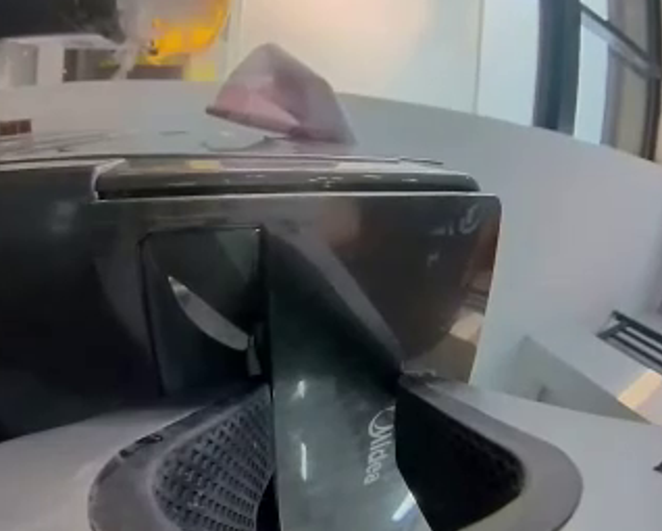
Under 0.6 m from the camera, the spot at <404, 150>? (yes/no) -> no
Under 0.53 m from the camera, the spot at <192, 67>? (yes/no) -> no
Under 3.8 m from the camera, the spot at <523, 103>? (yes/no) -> yes
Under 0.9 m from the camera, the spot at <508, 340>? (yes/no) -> no
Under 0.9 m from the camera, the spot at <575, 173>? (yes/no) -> no
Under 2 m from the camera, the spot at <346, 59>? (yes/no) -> yes
